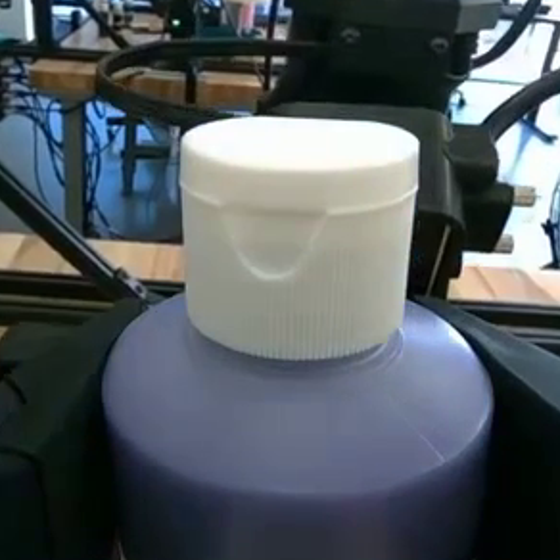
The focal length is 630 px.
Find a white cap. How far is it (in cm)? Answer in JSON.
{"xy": [300, 233], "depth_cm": 6.3}
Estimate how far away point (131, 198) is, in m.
2.741
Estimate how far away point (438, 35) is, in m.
0.183
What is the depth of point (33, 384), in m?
0.073
